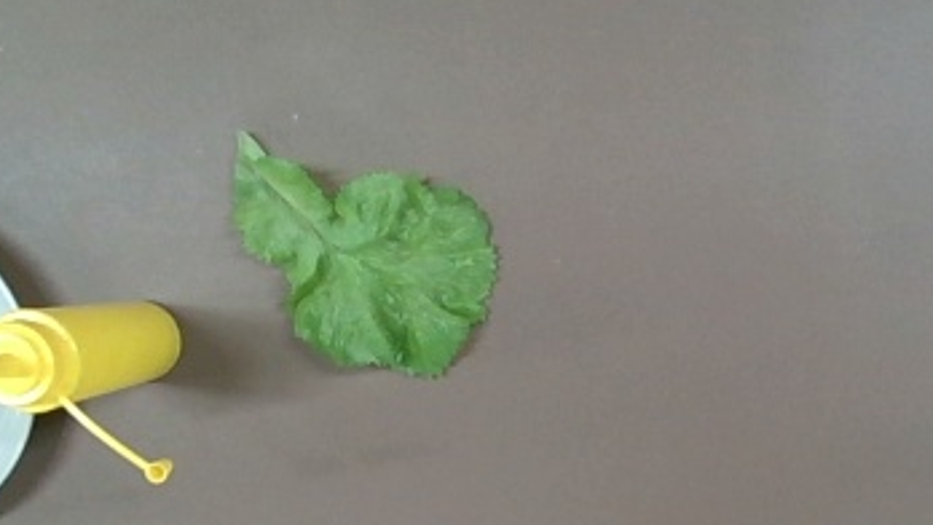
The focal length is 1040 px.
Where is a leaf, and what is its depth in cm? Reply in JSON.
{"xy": [390, 266], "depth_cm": 59.5}
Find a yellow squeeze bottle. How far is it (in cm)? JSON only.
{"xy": [38, 360], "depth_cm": 46.0}
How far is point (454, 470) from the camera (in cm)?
62.3
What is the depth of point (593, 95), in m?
0.588
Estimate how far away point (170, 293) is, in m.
0.605
